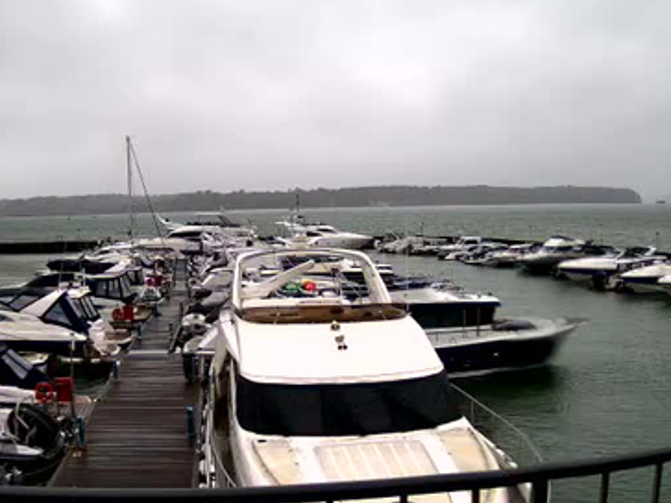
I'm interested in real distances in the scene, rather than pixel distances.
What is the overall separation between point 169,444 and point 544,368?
14.1 m

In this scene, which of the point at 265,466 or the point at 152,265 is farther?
the point at 152,265

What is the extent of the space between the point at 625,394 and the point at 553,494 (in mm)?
8413

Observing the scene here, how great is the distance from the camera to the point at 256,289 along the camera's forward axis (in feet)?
50.6

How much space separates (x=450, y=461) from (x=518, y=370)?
569 inches

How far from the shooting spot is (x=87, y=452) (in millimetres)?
10158

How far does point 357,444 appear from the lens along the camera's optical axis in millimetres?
6922

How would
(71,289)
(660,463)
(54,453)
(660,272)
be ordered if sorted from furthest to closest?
(660,272)
(71,289)
(54,453)
(660,463)

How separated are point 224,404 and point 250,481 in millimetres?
3546

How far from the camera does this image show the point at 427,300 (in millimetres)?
20025

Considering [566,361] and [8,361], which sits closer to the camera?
[8,361]

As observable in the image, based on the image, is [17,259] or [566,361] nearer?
[566,361]

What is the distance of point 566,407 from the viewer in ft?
56.6

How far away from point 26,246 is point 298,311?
70934 millimetres

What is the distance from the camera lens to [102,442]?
34.8ft

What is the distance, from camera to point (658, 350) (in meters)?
23.9

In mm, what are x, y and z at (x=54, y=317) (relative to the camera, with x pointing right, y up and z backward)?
(-9432, -2208, -20102)

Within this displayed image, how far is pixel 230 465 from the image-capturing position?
304 inches

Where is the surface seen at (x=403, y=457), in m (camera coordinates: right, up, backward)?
(0.74, -2.26, -6.71)

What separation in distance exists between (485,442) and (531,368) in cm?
1396

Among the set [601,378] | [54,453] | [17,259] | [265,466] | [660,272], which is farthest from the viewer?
[17,259]

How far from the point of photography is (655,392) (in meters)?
18.5

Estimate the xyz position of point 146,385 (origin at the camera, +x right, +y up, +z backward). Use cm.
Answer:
(-438, -312, -1397)
